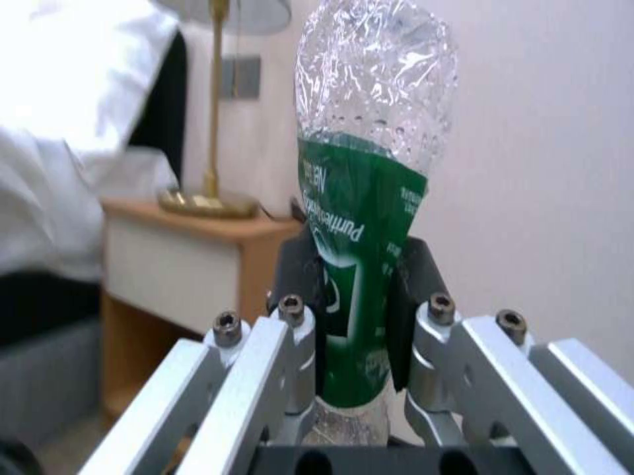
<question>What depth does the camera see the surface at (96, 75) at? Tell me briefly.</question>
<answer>831 millimeters from the camera.</answer>
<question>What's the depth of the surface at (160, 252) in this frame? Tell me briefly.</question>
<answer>Looks like 642 millimeters.</answer>
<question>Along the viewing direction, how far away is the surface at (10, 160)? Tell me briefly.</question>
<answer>Approximately 526 millimeters.</answer>
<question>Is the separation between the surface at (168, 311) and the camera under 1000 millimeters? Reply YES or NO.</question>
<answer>YES</answer>
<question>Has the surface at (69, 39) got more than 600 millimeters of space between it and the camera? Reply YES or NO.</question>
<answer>YES</answer>
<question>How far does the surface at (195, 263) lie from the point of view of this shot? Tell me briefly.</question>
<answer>About 609 millimeters.</answer>
